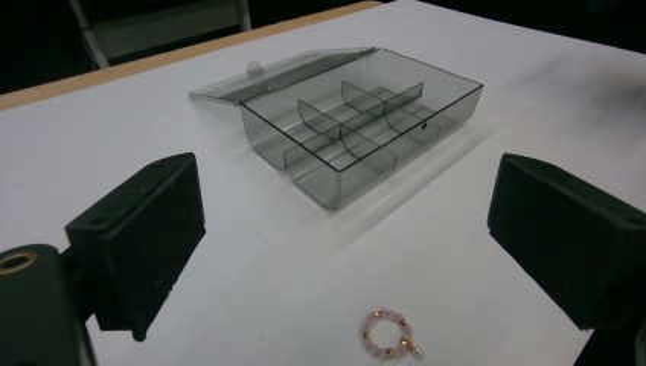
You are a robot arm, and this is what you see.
Query: From the camera, how far is the surface at [477, 154]? Tell me briefly.
Result: Depth: 297 mm.
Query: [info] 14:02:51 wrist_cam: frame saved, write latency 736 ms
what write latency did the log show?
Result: the log showed a write latency of 736 ms.
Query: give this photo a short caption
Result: open gripper facing a tabletop scene
Query: Which is closer: the white table seen at [250, 290], the surface at [96, 284]? Tell me briefly.
Result: Should be the surface at [96, 284].
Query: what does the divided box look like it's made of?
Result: clear, greyish plastic
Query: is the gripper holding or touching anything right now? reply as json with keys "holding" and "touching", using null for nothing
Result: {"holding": null, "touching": null}
Query: what is distance of the surface at [332, 128] to the camera
Tell me briefly.
Result: About 284 mm.
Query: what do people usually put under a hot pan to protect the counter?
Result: a trivet or pot holder
